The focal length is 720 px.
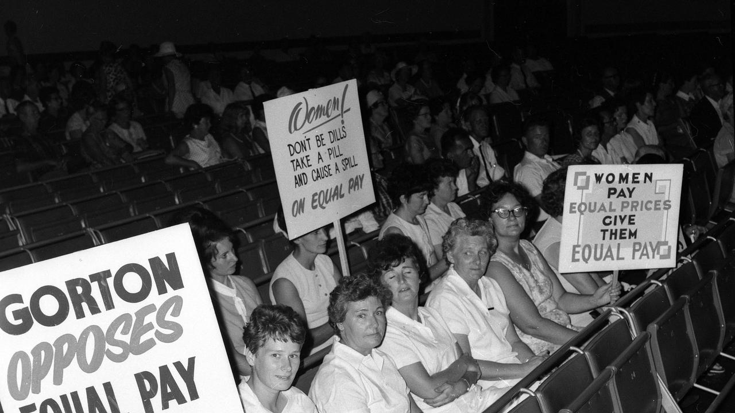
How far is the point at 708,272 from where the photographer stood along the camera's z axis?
13.3 feet

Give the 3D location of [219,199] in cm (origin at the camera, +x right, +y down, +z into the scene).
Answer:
(-125, -6, 607)

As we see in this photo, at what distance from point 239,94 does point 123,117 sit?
2618 mm

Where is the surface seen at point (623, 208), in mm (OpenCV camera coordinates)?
(1348, 11, 3771)

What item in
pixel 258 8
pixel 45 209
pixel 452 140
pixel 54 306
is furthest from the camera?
pixel 258 8

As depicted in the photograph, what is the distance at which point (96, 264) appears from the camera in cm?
222

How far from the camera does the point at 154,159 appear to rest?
7355mm

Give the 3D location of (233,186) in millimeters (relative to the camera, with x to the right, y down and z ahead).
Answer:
(-1277, -190, 6848)

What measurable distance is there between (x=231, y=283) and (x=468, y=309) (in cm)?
124

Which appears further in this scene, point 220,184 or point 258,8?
point 258,8

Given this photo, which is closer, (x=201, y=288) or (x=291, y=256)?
(x=201, y=288)

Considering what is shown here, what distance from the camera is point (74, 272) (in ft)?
7.15

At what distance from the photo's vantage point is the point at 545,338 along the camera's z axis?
12.2 feet

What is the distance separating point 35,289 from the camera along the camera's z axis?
6.92 ft

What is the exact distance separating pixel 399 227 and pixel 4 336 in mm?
3053

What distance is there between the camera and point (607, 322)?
154 inches

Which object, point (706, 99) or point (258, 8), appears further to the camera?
point (258, 8)

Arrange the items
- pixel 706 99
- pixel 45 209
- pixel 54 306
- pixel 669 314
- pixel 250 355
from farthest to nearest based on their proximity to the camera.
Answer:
pixel 706 99
pixel 45 209
pixel 669 314
pixel 250 355
pixel 54 306

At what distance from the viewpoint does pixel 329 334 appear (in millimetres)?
3771

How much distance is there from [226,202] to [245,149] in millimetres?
2030

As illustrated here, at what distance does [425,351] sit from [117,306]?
1.47 metres

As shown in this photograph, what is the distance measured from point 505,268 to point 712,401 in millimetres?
1402

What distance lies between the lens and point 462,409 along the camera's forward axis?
3219 mm
